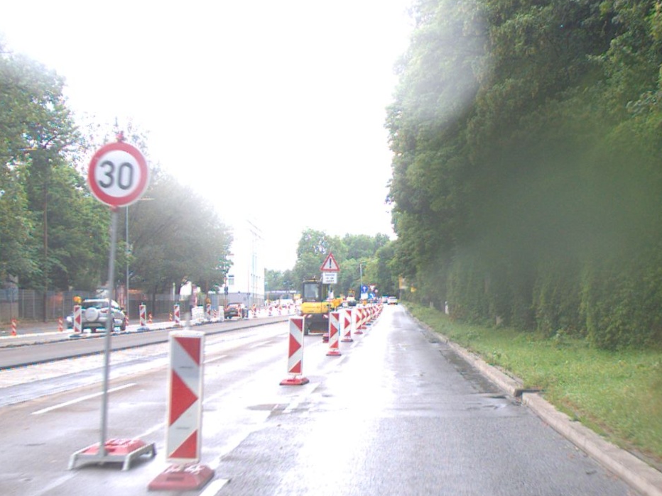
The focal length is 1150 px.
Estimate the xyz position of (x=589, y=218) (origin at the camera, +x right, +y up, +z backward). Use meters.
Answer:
(6.14, 0.69, -26.80)

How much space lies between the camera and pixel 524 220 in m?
36.9

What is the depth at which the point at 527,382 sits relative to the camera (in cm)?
2016

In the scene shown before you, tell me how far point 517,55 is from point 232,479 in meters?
27.6

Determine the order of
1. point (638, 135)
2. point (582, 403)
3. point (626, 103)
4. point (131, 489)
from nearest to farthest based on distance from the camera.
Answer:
1. point (131, 489)
2. point (582, 403)
3. point (638, 135)
4. point (626, 103)

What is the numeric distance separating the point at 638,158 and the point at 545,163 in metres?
5.98

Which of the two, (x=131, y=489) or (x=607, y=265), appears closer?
(x=131, y=489)

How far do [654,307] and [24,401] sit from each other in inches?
534

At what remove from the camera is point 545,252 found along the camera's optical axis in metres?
34.8

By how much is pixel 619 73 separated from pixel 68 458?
21.9 meters

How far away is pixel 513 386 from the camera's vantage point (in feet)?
68.1

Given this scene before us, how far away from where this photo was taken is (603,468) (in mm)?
10496

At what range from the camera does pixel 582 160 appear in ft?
108

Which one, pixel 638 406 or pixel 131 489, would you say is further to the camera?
pixel 638 406

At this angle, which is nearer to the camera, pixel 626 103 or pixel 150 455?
pixel 150 455

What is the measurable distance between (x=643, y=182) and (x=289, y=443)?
15.2 metres

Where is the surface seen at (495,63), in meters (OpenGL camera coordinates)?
(5.33, 5.70, -37.05)

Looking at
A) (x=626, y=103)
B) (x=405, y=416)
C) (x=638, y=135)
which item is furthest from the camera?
(x=626, y=103)

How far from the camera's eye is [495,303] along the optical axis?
54507 millimetres

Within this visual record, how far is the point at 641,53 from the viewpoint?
2978cm

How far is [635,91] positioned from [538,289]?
1011cm

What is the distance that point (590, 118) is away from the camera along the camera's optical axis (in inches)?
1286

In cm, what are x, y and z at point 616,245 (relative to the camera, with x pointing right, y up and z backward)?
(653, 7, -2584)
